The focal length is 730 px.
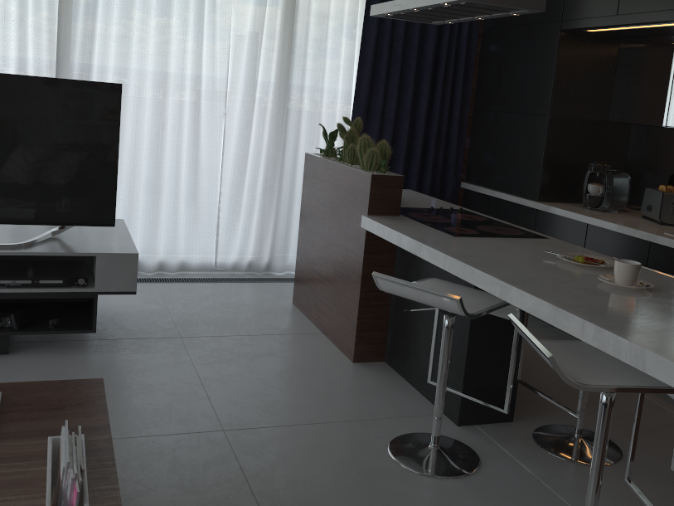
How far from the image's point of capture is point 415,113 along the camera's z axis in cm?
547

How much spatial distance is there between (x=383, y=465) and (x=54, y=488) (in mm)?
1214

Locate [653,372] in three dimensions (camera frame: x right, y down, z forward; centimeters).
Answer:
(79, 30, 187)

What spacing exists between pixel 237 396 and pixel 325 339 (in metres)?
0.93

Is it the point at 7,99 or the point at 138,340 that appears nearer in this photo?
the point at 7,99

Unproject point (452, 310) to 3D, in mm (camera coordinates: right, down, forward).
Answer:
(389, 193, 2504)

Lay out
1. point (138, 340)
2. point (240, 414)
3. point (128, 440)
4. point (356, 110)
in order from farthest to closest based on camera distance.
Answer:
point (356, 110), point (138, 340), point (240, 414), point (128, 440)

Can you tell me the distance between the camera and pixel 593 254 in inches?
123

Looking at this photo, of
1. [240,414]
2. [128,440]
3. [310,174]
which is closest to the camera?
[128,440]

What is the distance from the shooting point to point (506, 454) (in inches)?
116

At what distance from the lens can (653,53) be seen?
4484 millimetres

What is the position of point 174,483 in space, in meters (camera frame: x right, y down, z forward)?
(-0.54, 0.76, 2.50)

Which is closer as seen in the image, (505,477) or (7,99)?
(505,477)

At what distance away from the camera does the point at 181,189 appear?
502 centimetres

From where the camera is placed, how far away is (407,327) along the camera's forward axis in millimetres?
3583

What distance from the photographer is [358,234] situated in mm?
3702

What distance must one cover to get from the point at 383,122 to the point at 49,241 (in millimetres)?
2694

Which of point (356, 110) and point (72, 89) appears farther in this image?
point (356, 110)

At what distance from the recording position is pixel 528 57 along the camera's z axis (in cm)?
488

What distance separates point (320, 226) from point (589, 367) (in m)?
2.32

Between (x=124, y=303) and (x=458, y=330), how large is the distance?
215cm

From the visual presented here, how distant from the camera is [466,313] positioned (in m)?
2.47

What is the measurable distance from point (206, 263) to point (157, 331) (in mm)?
1297
